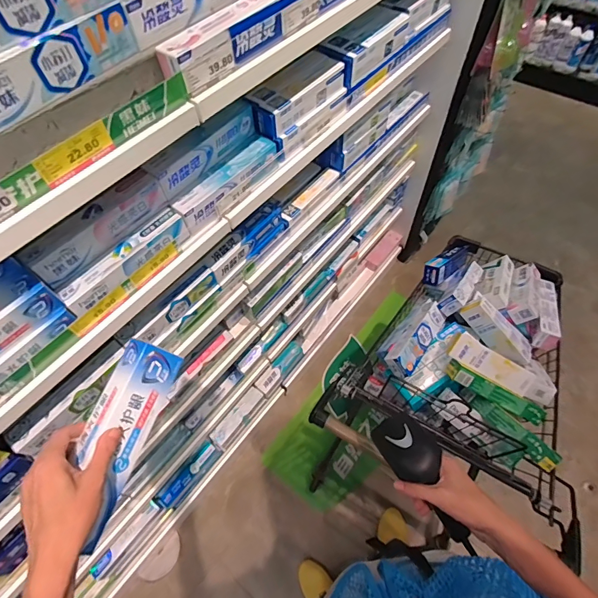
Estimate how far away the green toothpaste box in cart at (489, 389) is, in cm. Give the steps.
Opposite edges: (446, 366), (545, 420)
True span ≈ 24.6 cm
Span in the image = √((545 - 446)² + (420 - 366)²) = 113 px
Focal length ≈ 370 px
Depth = focal length · true span / span in the image = 370 · 24.6 / 113 = 80.5 cm
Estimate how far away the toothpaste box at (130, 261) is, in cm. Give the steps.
Opposite edges: (68, 306), (183, 219)
True span ≈ 23.7 cm
Span in the image = √((183 - 68)² + (306 - 219)²) = 144 px
Depth = focal length · true span / span in the image = 370 · 23.7 / 144 = 60.9 cm
